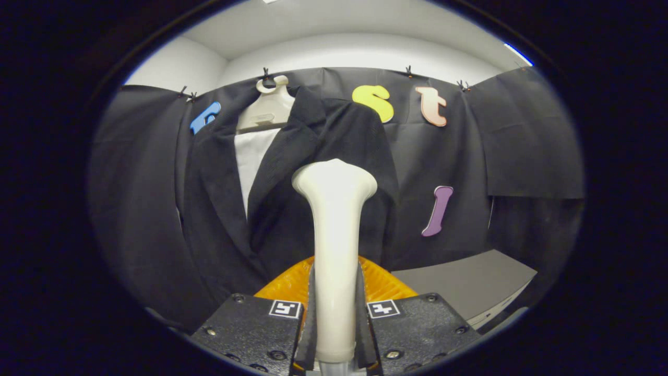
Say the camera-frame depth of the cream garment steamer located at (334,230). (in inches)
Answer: Estimated at 4.9 in.
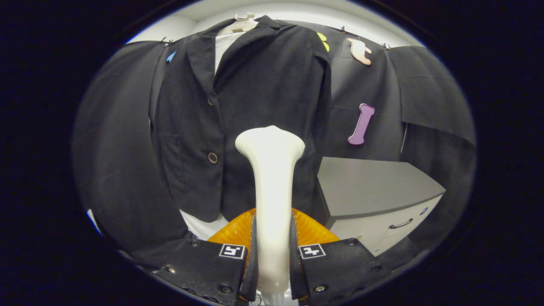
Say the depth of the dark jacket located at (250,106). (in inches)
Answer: Estimated at 9.4 in.
